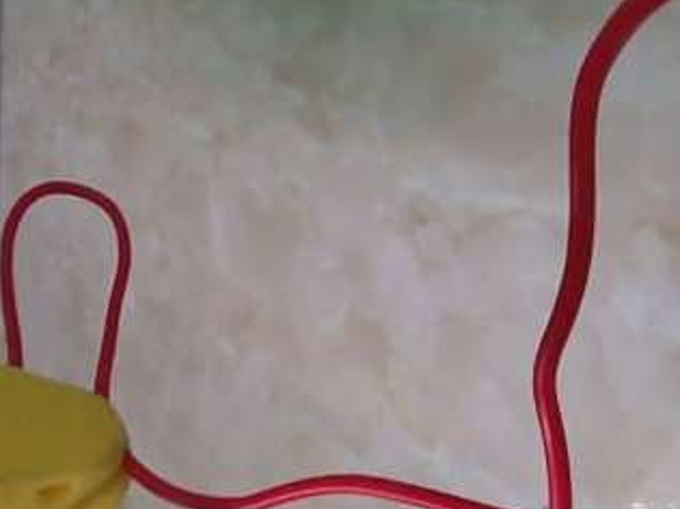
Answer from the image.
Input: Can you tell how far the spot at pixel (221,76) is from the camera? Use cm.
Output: 38.7 cm
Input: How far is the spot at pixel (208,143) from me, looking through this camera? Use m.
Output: 0.397 m
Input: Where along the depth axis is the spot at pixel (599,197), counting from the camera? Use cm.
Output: 25.7 cm
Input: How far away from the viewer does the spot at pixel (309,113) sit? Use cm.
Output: 34.6 cm
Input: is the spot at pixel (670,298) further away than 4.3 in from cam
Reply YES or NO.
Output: YES
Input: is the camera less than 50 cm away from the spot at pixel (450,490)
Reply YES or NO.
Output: YES
